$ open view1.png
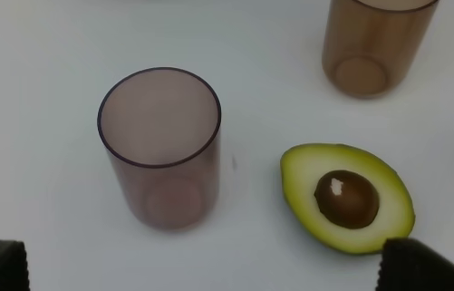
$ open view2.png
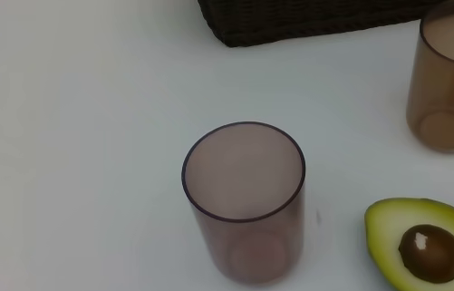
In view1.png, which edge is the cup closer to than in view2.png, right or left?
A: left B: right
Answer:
A
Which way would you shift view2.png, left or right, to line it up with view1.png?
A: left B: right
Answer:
A
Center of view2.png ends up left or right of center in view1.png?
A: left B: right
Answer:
A
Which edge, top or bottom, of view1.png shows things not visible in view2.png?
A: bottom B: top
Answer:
A
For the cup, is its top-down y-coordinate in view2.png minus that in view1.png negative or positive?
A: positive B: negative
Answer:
A
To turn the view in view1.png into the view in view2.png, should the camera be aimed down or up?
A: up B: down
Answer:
A
